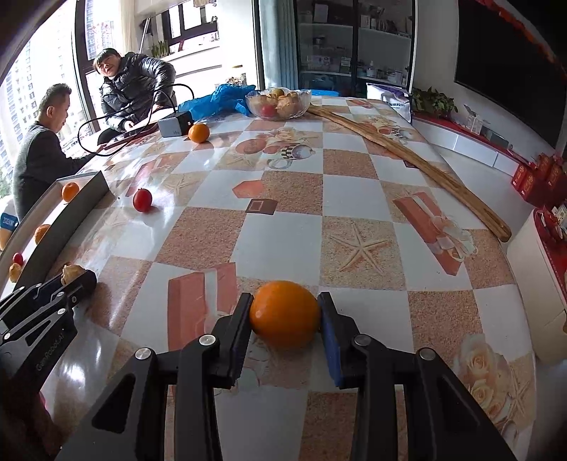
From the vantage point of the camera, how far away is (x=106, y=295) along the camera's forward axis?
5.05 inches

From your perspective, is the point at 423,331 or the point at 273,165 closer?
the point at 423,331

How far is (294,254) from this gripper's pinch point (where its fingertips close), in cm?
3.6

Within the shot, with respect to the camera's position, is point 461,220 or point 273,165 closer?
point 461,220

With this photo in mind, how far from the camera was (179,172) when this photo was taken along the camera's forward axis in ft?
0.79

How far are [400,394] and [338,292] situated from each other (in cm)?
7.6

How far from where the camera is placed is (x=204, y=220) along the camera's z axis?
0.586ft

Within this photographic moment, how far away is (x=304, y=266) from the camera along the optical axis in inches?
5.72

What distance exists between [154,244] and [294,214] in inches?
4.81

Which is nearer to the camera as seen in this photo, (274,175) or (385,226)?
(385,226)

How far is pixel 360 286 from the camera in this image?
13.3 cm

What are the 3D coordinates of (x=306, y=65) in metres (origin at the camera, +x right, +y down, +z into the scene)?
(0.166, -1.391, 1.302)

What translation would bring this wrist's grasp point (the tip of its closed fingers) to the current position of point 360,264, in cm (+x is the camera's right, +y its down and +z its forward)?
(5.0, -2.2, 1.5)

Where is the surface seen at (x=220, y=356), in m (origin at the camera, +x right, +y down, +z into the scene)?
(-0.024, 0.041, 0.069)

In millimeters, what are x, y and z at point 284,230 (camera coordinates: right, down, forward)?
(-1, -9, 167)

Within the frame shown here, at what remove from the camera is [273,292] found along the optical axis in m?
0.10

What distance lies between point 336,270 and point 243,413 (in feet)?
0.34

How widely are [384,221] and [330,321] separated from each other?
11.7 centimetres

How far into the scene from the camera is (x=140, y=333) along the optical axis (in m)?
0.11

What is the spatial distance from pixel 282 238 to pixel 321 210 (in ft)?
0.15

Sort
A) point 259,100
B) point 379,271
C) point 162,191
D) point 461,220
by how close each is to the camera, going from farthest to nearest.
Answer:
point 259,100 → point 162,191 → point 461,220 → point 379,271

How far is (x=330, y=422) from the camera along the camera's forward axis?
0.264ft

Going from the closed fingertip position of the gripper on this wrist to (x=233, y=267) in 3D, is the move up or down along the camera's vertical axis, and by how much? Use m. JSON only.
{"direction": "up", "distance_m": 0.019}

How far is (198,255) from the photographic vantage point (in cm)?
15.4

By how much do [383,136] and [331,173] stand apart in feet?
0.45

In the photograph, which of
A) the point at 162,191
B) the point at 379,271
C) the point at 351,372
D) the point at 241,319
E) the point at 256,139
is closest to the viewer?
the point at 351,372

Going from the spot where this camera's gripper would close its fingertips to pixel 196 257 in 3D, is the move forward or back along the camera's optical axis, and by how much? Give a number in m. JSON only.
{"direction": "forward", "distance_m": 0.024}
